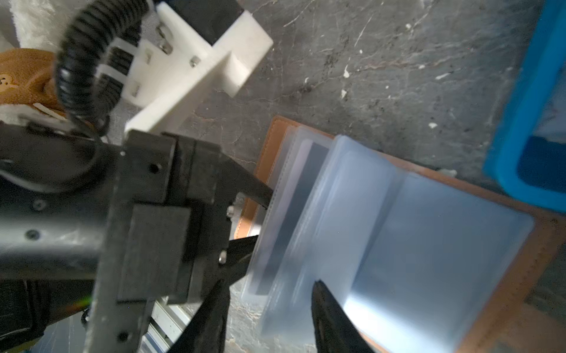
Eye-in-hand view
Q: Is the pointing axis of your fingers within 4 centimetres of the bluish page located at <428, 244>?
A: nope
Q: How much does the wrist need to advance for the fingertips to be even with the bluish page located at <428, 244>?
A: Still 2.1 centimetres.
